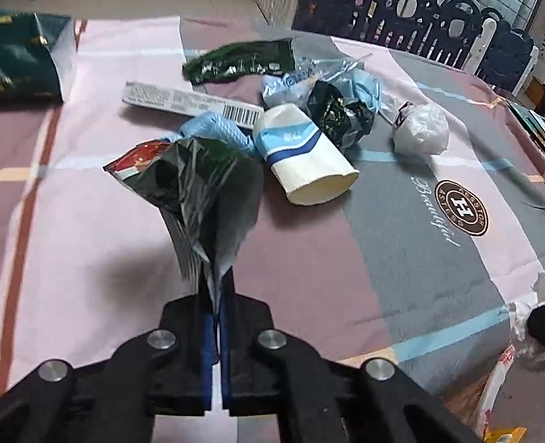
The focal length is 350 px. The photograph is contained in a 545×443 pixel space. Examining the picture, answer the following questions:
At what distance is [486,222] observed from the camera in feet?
1.185

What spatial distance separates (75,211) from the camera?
22.9 cm

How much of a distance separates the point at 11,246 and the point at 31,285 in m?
0.037

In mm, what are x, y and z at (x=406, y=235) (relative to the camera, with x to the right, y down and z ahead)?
(127, 15, 310)

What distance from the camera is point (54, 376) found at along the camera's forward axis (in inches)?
2.35

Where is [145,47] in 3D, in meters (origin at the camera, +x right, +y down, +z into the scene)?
(-0.163, -0.231, 0.395)

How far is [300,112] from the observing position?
0.989 ft

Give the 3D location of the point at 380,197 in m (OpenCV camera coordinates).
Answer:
(0.108, -0.022, 0.332)

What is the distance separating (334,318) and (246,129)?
0.178 metres

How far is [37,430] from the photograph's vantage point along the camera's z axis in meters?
0.045

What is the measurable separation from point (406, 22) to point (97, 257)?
5.906 feet

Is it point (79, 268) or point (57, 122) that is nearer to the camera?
point (79, 268)

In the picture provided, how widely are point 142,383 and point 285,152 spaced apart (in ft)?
0.769

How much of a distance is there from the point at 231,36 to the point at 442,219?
39.3cm

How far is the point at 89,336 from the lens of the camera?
182mm

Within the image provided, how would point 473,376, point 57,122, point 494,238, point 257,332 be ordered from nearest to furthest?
1. point 257,332
2. point 473,376
3. point 57,122
4. point 494,238

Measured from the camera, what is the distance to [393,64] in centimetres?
57.1

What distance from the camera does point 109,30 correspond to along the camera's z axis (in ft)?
1.328

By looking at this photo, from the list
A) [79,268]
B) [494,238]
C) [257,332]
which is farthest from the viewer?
[494,238]

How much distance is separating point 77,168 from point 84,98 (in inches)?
4.17

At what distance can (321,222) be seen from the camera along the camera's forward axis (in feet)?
0.955

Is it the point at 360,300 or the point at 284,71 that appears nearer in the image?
the point at 360,300

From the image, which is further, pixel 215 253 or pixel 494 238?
pixel 494 238
